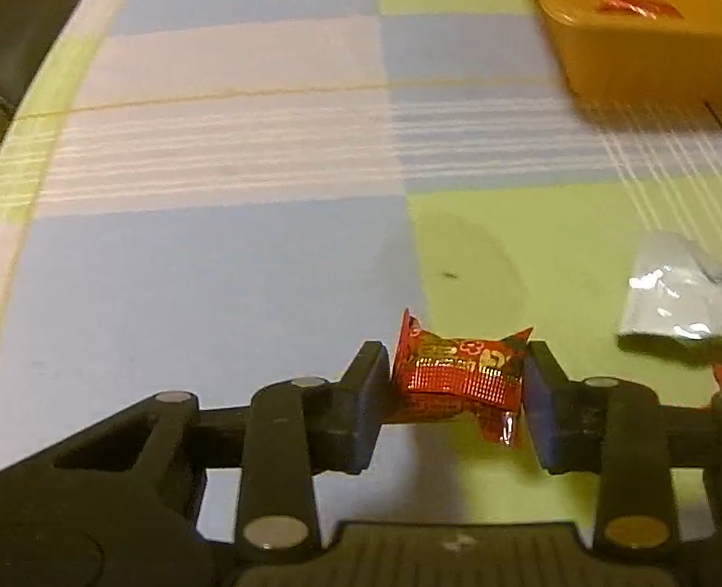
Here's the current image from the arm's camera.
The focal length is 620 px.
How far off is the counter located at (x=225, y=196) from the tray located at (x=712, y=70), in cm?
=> 24.3 centimeters
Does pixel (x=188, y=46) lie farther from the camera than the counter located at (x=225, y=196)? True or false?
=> True
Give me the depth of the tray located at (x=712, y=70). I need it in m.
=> 0.258 meters
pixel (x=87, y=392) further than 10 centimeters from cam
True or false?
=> True
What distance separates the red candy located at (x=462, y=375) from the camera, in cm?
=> 14.7 centimeters
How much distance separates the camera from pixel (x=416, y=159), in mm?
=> 271 millimeters
